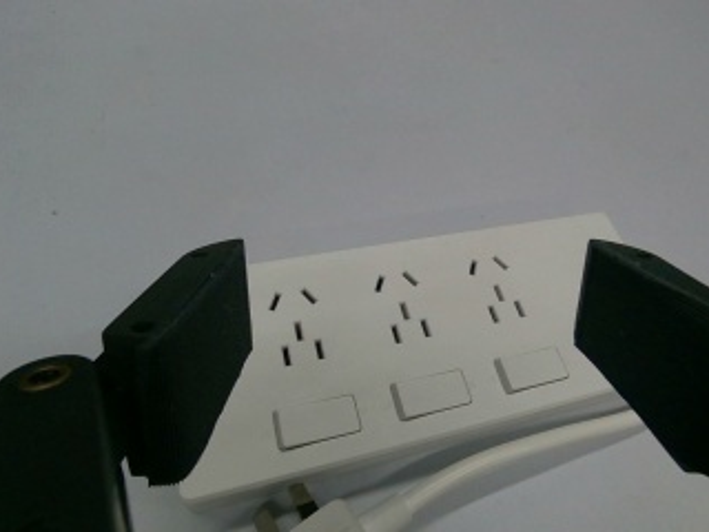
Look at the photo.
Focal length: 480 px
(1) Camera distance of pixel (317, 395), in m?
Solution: 0.179 m
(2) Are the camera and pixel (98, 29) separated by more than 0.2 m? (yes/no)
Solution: yes
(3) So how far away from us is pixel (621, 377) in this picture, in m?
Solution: 0.092 m
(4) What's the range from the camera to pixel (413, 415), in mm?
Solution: 177 mm
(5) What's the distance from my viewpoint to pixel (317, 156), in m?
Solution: 0.272 m
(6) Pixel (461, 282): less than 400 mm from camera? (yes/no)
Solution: yes
